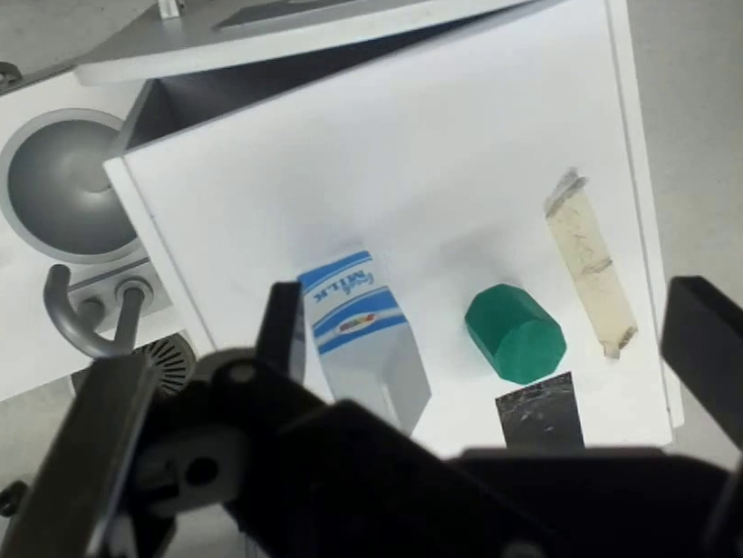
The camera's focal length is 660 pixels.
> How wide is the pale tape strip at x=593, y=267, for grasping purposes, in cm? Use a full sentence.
The pale tape strip at x=593, y=267 is roughly 2.6 centimetres across.
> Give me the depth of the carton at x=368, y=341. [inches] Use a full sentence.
The carton at x=368, y=341 has a depth from the camera of 10.6 inches.
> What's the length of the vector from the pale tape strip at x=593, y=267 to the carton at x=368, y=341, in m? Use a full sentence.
The direct distance between the pale tape strip at x=593, y=267 and the carton at x=368, y=341 works out to 0.171 metres.
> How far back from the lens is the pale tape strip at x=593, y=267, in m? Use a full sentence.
Relative to the camera, the pale tape strip at x=593, y=267 sits at a depth of 0.379 metres.
